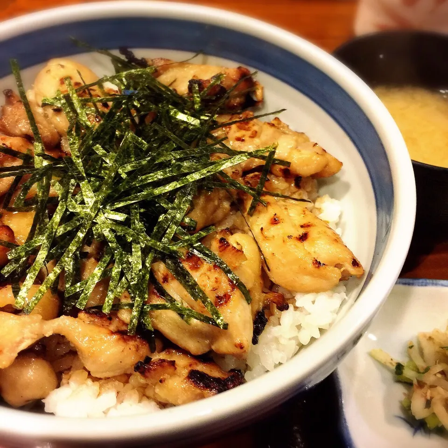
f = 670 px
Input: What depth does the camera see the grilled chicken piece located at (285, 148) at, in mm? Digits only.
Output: 219
